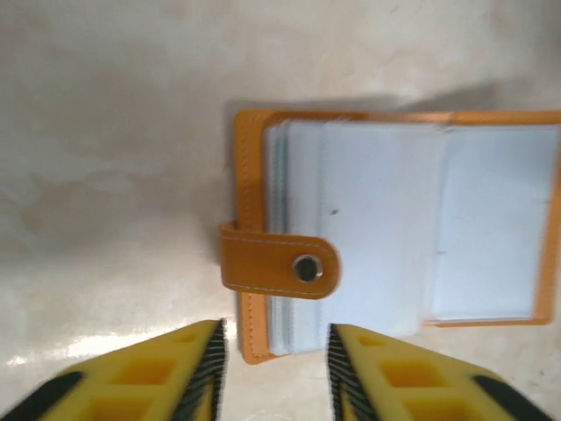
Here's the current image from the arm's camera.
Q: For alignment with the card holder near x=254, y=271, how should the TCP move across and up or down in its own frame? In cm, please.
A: 0.8 cm to the left, 0.2 cm up
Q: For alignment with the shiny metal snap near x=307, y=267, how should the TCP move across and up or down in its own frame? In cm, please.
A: 1.0 cm to the right, 0.5 cm up
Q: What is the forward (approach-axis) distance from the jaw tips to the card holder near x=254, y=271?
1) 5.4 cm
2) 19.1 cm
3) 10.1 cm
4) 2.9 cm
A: 4
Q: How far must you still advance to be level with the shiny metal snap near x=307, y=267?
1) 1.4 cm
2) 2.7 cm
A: 2
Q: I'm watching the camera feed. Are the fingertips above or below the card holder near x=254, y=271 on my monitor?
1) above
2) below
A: 2
